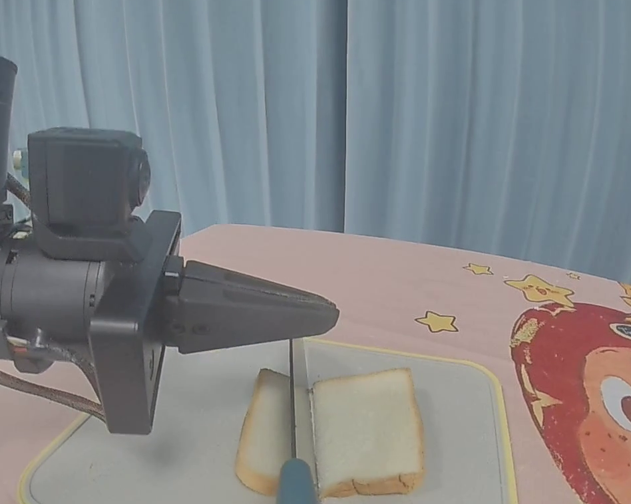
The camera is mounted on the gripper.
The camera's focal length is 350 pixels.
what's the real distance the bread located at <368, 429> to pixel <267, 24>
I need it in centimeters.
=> About 107.5 centimetres
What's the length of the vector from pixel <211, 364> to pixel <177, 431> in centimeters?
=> About 6.4 centimetres
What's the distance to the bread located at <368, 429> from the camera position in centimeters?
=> About 15.7 centimetres
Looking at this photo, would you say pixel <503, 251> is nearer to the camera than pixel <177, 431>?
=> No
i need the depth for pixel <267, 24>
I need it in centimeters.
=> About 92.4 centimetres
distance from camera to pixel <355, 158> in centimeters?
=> About 92.0 centimetres
